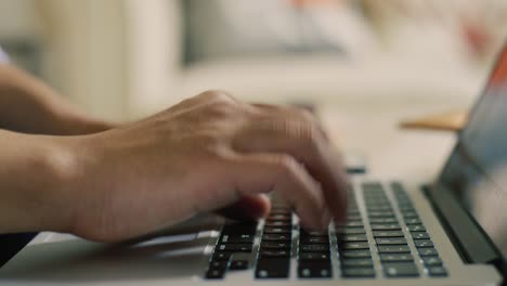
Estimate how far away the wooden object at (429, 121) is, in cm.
84.4
